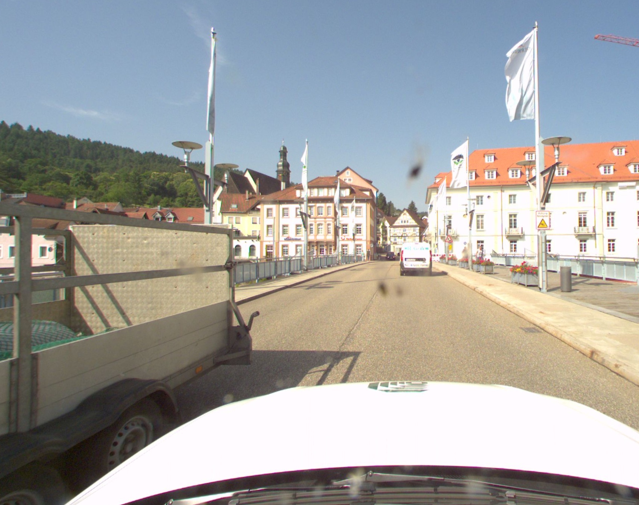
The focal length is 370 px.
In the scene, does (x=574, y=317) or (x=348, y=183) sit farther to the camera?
(x=348, y=183)

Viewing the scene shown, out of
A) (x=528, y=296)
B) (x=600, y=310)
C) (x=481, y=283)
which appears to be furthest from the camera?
(x=481, y=283)

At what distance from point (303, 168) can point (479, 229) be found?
32.8 metres

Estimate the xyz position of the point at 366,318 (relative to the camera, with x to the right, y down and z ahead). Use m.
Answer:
(1.00, 1.36, 7.61)

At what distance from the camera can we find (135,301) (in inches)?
175

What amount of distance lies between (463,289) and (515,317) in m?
5.23

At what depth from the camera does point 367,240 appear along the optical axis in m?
62.3

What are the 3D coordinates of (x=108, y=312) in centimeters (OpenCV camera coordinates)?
(-227, 65, 465)

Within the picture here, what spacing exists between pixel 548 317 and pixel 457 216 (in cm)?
4586

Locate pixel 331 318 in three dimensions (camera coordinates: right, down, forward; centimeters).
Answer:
(28, 133, 758)

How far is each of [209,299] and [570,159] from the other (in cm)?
5817

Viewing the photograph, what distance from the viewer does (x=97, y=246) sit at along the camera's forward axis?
4649mm

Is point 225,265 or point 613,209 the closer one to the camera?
point 225,265

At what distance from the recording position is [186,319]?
3.52 meters

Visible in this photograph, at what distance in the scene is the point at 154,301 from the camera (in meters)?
4.48

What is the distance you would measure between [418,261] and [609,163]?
139ft

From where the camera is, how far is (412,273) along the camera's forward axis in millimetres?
20839

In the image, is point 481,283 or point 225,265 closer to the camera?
point 225,265

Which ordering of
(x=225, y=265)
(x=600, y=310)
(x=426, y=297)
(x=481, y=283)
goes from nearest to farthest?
(x=225, y=265)
(x=600, y=310)
(x=426, y=297)
(x=481, y=283)

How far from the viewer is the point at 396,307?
8.69 meters

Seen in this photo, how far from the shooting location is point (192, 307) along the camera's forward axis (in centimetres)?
427

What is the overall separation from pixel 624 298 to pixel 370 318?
683 centimetres

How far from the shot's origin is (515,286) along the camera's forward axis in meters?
11.6
